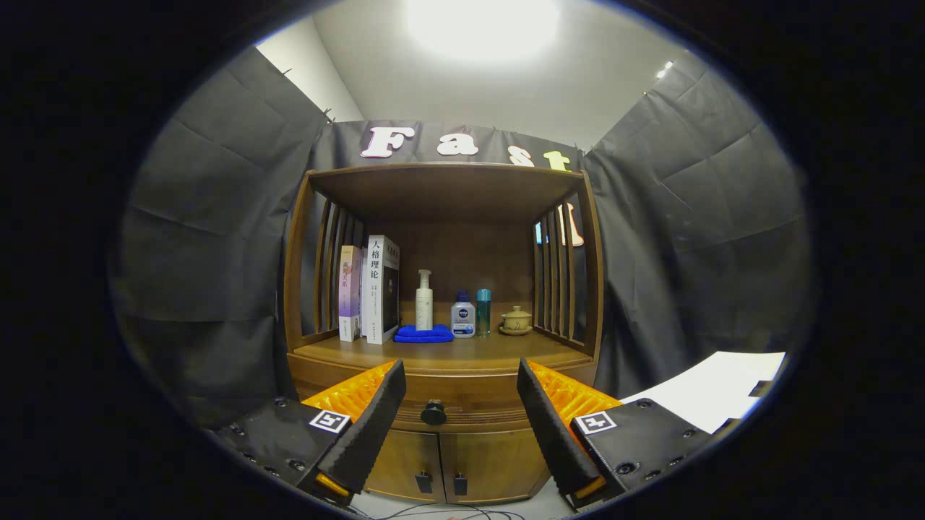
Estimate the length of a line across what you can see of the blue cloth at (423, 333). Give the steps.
Physical size ≈ 12.9 cm
Opposite edges: (395, 333), (452, 333)
Size in the image = 452 - 395 = 57 px
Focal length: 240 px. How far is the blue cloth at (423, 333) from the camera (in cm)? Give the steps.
Depth = focal length * physical size / size in the image = 240 * 12.9 / 57 = 54.3 cm
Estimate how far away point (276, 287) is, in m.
0.713
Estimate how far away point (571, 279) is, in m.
0.455
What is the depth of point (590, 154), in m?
1.390
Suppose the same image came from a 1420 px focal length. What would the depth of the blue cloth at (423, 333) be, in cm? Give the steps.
Depth = focal length * physical size / size in the image = 1420 * 12.9 / 57 = 321.4 cm
